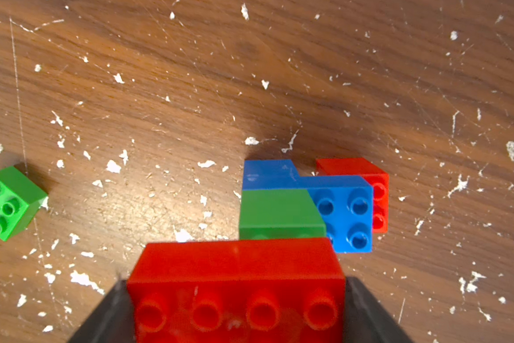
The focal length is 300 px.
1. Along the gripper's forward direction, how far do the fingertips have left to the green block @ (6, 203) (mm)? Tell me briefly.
88 millimetres forward.
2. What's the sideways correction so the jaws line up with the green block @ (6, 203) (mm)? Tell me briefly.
Something like 145 millimetres to the left.
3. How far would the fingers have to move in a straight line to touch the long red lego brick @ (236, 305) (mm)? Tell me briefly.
13 millimetres away.
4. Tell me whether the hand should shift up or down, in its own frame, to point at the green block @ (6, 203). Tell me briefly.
You'd move down.
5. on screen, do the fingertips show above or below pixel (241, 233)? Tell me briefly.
The fingertips appear below pixel (241, 233) in the shot.
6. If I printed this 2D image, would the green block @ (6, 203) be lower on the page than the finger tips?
No.
